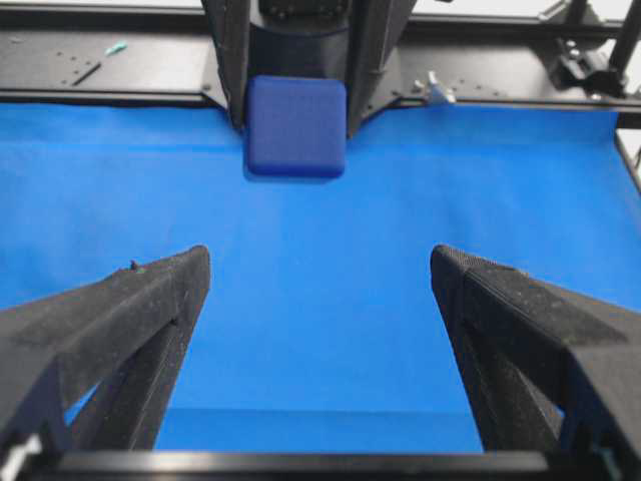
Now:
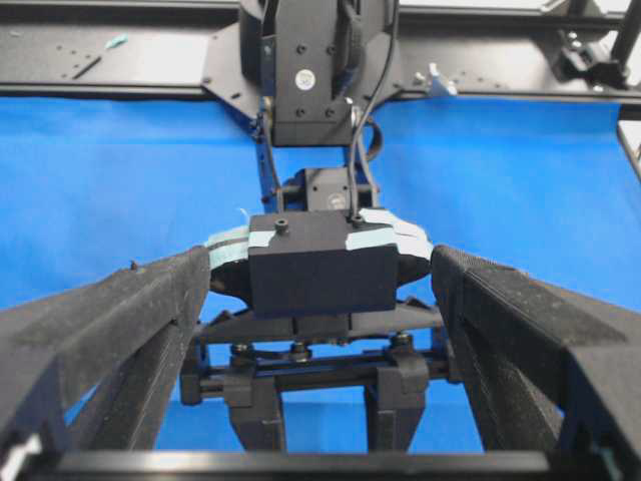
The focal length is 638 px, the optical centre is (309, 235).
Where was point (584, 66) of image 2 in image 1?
[582, 74]
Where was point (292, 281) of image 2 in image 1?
moved
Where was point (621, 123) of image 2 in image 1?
[620, 132]
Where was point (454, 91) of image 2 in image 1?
[452, 99]
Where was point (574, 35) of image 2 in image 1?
[572, 43]
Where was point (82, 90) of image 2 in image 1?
[82, 97]
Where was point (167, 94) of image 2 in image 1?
[166, 101]
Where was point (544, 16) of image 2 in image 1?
[543, 24]
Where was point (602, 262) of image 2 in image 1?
[599, 271]
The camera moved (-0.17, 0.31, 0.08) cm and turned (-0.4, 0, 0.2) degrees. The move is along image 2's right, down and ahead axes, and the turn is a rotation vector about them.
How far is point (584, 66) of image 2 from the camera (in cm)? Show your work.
Same point in image 1: (582, 74)
Lens distortion: small
With the camera's turn undone = (582, 74) rotated by (0.4, 0, -0.2) degrees = (582, 68)
Disparity in x = 582 - 584 = -2 px, too small to triangulate
Depth by eye ≈ 69.0 cm
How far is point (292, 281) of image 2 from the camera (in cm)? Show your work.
Same point in image 1: it moved, so can't triangulate
Depth by eye ≈ 23.2 cm
